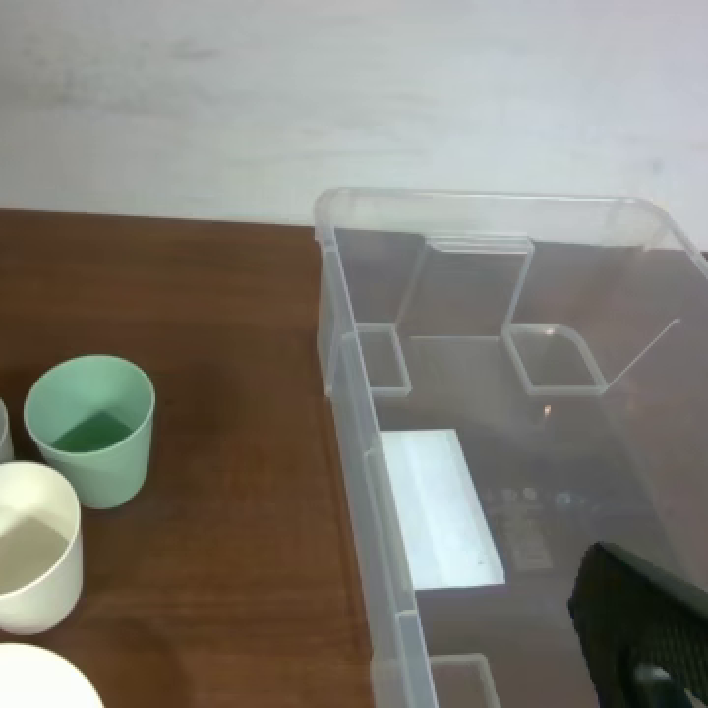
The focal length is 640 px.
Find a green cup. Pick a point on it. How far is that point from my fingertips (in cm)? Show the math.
Where the fingertips would meet: pixel (269, 581), depth ≈ 9.5 cm
Green cup: pixel (89, 400), depth ≈ 42.9 cm
Forward = object depth − fingertip depth = 42.9 − 9.5 = 33.4 cm
Right of the fingertips ≈ -12.4 cm
Down from the fingertips ≈ -0.4 cm
Total distance = √(forward² + right² + down²) = √(33.4² + (-12.4)² + (-0.4)²) = 35.6 cm
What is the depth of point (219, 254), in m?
0.624
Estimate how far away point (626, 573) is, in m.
0.083
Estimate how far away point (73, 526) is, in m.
0.364
